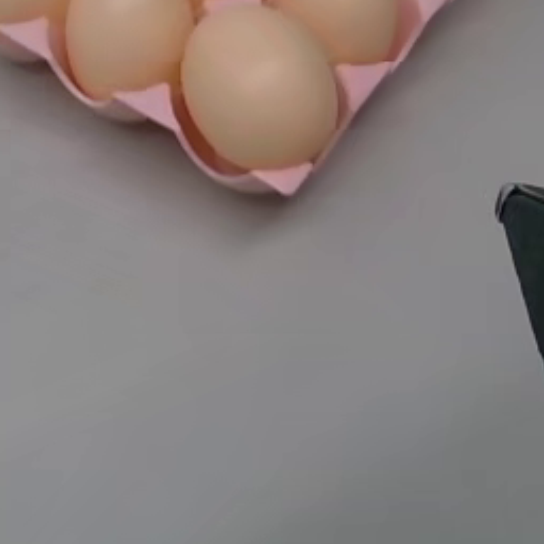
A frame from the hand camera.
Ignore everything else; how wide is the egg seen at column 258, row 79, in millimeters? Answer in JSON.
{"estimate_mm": 39}
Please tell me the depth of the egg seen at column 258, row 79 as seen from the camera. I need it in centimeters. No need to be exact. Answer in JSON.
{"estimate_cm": 21}
